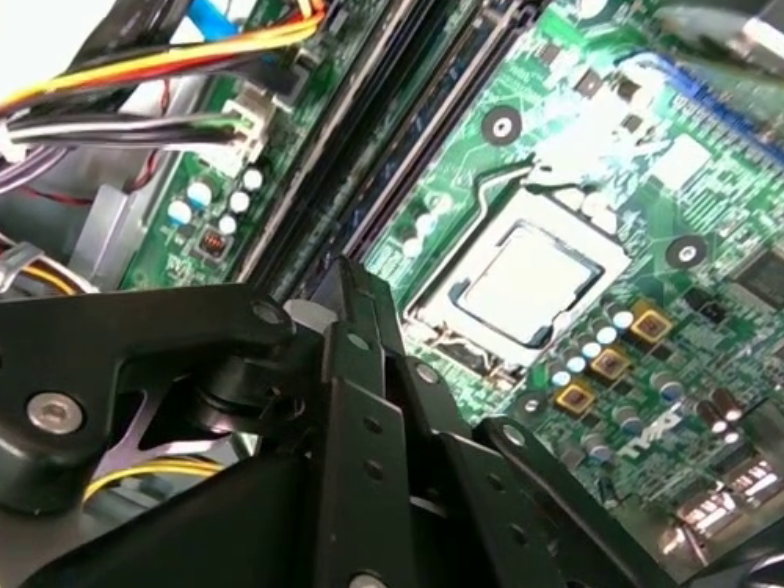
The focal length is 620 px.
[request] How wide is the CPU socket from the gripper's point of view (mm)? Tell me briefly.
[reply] Roughly 55 millimetres.
